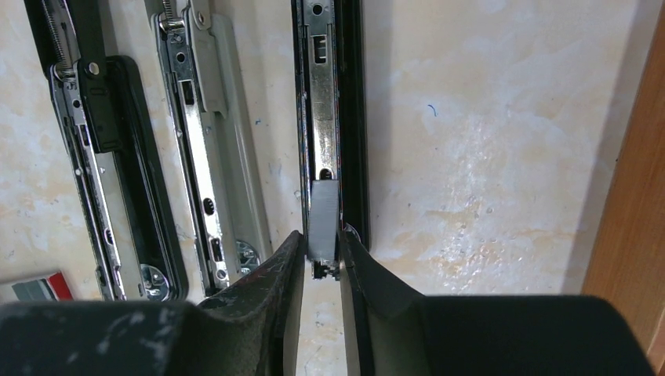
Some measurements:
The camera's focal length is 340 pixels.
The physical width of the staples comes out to 14 mm.
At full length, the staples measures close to 39 mm.
